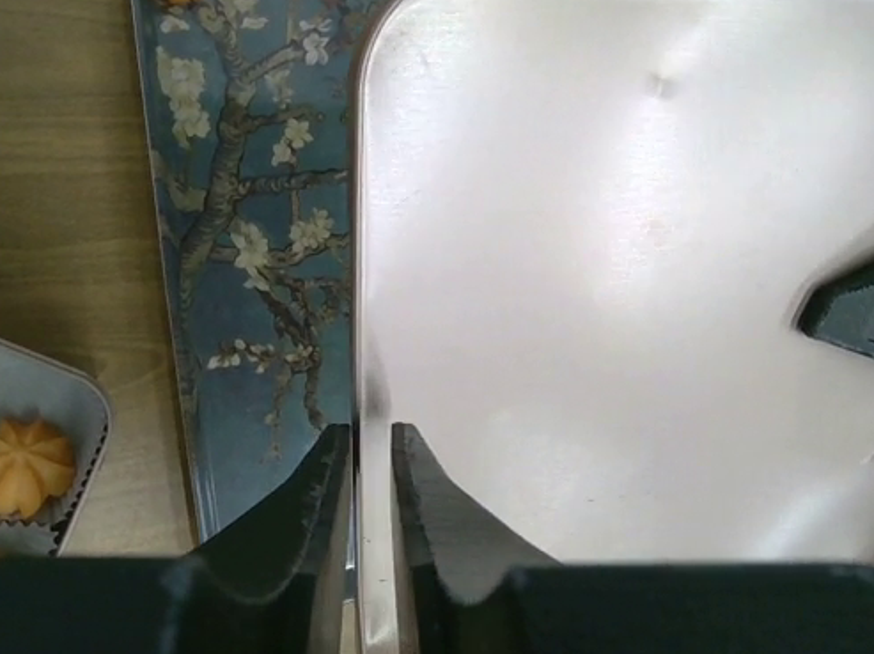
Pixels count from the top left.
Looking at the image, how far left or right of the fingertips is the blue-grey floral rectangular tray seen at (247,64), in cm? I'd say 6.1 centimeters left.
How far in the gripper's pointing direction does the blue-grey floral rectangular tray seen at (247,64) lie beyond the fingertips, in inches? Close to 9.8 inches.
